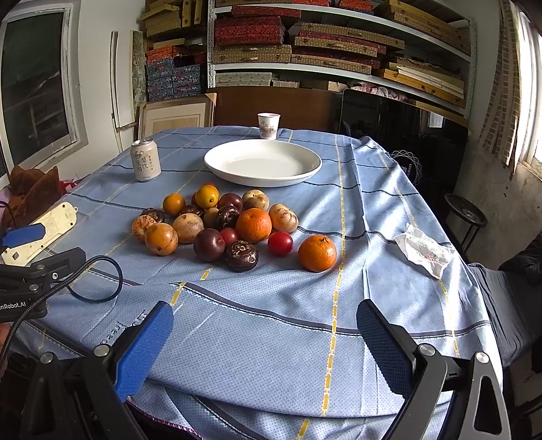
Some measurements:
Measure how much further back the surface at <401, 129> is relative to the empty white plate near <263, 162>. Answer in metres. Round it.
0.69 metres
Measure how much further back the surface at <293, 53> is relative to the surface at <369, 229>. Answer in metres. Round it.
0.89 metres
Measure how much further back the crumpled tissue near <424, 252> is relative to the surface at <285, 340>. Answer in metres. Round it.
0.11 metres
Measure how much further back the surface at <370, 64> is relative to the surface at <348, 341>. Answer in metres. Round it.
0.99 metres
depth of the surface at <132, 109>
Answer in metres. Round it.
1.43 metres
